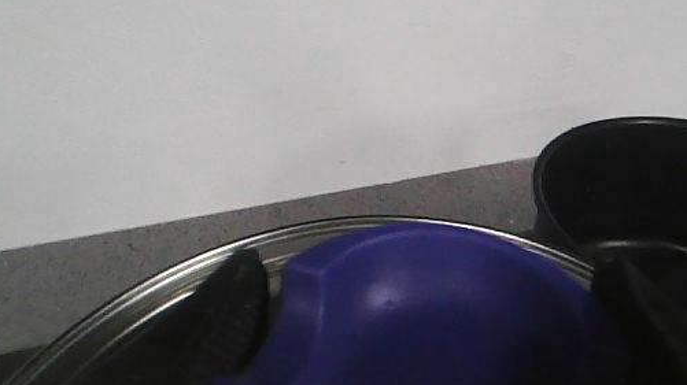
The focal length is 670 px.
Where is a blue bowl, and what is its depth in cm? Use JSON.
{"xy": [428, 345], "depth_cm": 10.0}
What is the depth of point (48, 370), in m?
0.178
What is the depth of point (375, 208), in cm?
52.3
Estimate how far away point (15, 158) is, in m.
0.420
